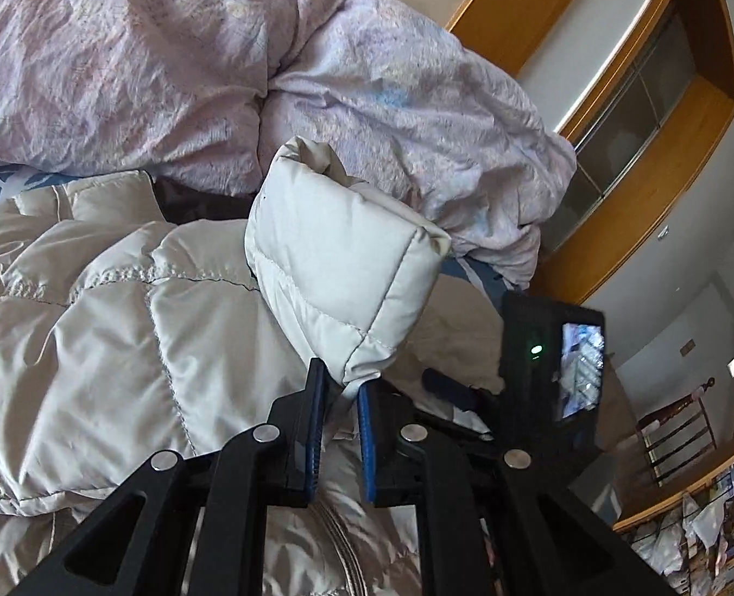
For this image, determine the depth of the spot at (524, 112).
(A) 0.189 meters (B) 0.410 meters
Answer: (B)
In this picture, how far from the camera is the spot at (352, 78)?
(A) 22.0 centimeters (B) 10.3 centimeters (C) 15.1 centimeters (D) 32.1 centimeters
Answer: (D)
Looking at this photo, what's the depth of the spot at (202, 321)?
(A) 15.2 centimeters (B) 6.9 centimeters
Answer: (A)
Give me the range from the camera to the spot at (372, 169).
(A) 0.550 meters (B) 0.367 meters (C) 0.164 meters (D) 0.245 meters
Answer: (B)
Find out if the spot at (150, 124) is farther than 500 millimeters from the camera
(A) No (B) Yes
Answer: (A)
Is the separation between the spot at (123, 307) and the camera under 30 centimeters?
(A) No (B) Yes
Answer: (B)
